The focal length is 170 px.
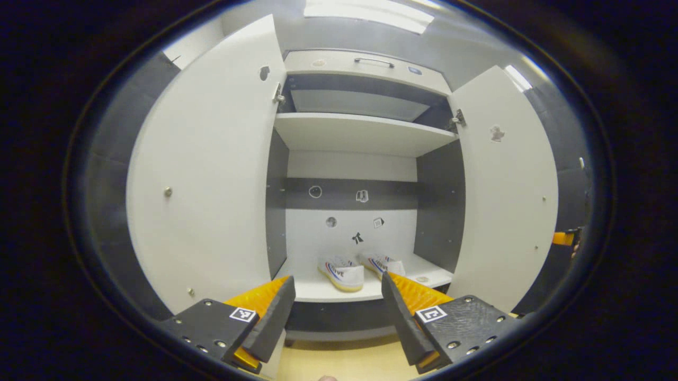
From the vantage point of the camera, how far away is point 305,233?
23.32 inches

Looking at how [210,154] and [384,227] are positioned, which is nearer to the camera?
[210,154]

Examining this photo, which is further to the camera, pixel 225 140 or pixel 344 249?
pixel 344 249

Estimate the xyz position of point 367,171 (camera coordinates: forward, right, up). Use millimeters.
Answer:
(621, 108, 86)

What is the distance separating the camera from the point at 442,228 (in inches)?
18.86

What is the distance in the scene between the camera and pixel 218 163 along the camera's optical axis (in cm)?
15.3

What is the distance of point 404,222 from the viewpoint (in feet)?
2.08

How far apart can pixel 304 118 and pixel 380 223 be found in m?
0.49

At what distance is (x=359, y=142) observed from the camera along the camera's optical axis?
20.33 inches

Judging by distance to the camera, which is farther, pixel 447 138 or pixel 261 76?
pixel 447 138

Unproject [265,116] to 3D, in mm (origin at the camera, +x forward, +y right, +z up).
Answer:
(274, -140, 165)

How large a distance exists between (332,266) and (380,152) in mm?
476

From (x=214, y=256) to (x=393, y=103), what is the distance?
2.142ft

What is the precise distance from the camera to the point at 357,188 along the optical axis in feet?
2.02

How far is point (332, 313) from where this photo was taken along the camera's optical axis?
0.48 m

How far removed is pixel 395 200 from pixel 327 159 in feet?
1.03

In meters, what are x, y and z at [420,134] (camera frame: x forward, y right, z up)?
(0.407, 0.228, 0.183)

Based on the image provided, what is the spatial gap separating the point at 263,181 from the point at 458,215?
0.52m

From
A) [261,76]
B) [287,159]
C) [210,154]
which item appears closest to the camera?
[210,154]

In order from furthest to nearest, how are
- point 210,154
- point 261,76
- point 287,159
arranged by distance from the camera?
point 287,159 → point 261,76 → point 210,154

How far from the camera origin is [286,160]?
1.865 feet

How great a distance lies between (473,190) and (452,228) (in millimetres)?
158

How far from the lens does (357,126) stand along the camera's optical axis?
399 millimetres
